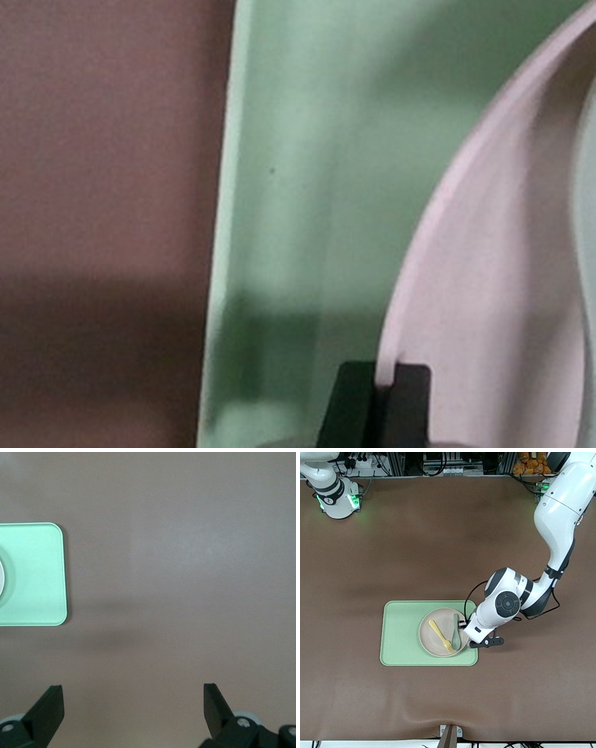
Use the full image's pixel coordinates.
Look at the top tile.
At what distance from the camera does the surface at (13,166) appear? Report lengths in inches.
6.7 in
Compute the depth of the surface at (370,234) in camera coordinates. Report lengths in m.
0.176 m
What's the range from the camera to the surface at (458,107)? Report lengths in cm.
16.8 cm
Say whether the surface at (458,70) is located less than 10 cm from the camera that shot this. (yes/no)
no
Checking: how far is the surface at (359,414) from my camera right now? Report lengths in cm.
14.4 cm
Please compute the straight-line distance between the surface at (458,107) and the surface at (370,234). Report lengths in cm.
3.4 cm
